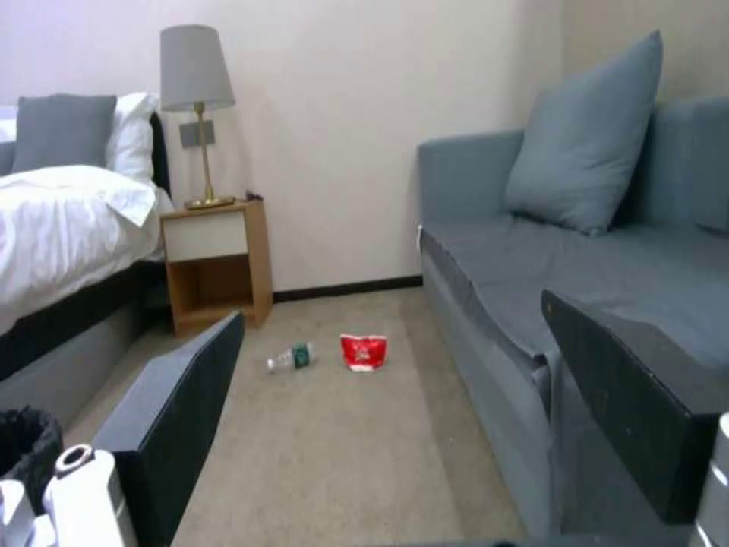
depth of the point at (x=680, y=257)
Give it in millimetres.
847 mm
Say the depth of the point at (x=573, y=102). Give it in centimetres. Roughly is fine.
131 cm
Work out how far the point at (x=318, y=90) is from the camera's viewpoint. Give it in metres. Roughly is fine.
1.89 m
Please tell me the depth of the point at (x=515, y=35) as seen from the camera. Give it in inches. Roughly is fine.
73 in
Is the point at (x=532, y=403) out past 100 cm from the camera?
no
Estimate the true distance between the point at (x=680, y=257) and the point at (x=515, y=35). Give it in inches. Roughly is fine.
52 in
